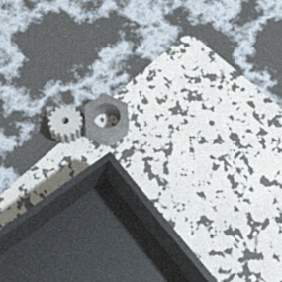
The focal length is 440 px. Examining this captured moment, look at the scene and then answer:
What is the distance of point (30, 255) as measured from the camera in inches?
13.79

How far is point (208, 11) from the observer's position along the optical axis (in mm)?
472

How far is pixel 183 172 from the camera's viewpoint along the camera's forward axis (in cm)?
39.7

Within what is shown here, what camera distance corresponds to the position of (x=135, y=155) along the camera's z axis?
399mm

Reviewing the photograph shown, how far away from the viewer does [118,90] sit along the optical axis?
1.392 feet

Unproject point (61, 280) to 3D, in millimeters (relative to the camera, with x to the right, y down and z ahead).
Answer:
(-65, 114, 345)

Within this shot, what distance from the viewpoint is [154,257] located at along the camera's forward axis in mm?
361

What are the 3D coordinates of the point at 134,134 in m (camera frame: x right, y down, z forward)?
(-0.007, -0.006, 0.407)

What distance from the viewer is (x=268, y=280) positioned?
36.6cm

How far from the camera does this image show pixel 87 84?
42.4 cm

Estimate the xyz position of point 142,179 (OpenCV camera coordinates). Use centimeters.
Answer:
(0.2, 3.5, 39.0)

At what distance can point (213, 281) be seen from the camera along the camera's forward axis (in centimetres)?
31.3
